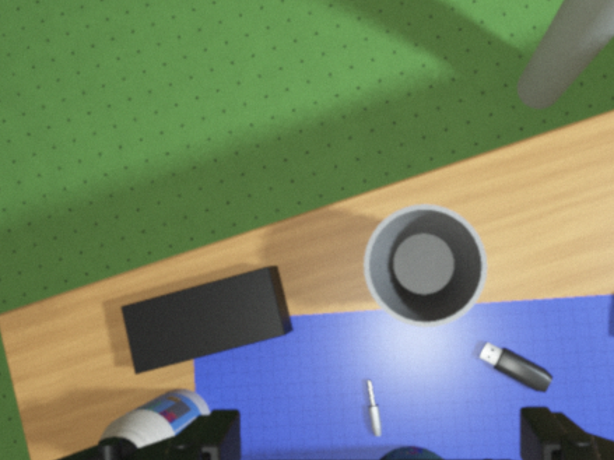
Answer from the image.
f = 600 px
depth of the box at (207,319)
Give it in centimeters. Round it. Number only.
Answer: 43
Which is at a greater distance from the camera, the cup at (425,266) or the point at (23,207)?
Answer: point at (23,207)
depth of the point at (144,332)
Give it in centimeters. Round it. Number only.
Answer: 43
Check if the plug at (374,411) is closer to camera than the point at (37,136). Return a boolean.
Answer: true
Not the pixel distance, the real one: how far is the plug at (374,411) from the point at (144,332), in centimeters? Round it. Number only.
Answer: 17
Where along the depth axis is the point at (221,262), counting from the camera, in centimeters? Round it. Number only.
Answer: 46
